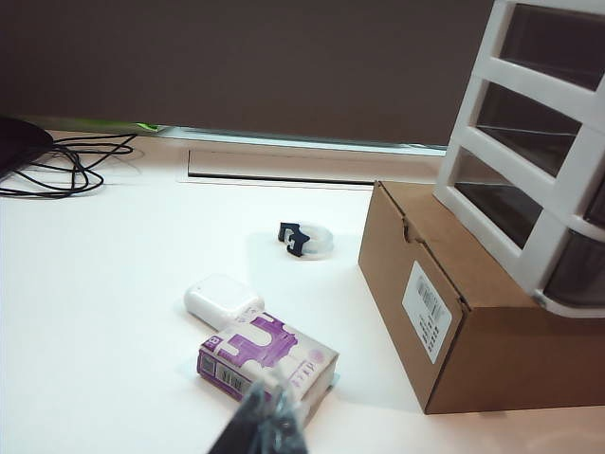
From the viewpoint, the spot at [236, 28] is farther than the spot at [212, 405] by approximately 32.0 centimetres.
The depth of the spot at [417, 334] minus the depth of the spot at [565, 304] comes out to 5.1 centimetres.
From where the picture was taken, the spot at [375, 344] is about 33.0 centimetres away.
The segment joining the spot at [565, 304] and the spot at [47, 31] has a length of 63.5 centimetres.
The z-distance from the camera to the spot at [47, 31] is 55.2 centimetres.
